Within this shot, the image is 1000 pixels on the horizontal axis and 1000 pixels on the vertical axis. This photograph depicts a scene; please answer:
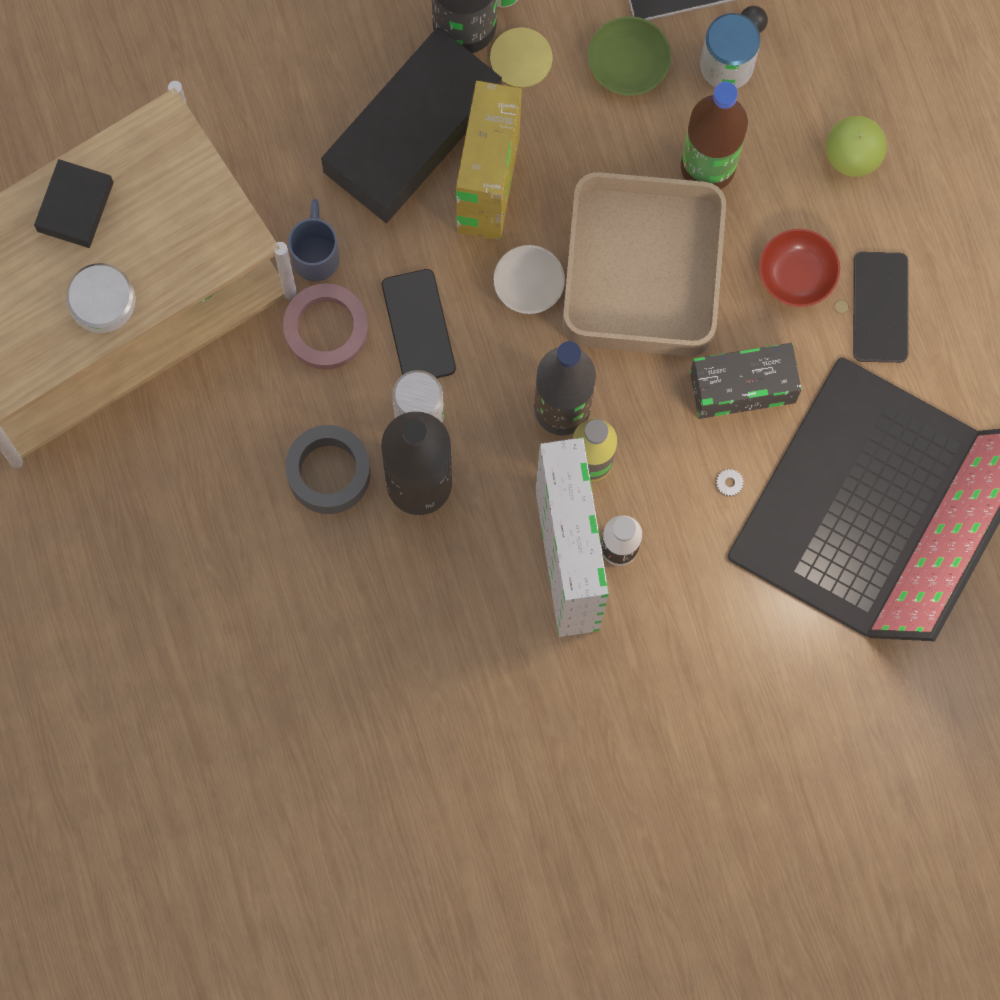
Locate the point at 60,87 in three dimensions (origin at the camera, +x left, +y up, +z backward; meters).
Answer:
(0.603, 0.566, -4.200)

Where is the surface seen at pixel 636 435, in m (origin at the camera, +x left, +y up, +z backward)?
(-0.183, 0.087, -4.109)

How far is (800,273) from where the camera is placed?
415.1cm

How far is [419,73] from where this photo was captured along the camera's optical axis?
13.577 ft

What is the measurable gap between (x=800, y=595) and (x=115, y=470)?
92.8cm

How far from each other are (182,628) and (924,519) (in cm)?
99.6

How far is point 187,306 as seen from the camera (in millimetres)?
3919

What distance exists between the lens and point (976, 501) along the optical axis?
3973 millimetres

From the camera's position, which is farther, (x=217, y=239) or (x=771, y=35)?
(x=771, y=35)

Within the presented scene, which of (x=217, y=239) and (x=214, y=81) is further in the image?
(x=214, y=81)

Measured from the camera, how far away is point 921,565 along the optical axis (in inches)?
157.96

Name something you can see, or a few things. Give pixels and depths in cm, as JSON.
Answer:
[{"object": "gear", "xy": [726, 476], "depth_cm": 409.1}, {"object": "bottle", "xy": [417, 462], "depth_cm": 383.2}]

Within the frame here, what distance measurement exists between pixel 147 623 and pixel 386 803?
0.40 m

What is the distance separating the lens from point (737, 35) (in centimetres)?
410.7

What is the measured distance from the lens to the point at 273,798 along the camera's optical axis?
13.148 ft

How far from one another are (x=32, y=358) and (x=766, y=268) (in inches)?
39.17

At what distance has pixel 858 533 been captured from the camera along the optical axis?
4.07 metres
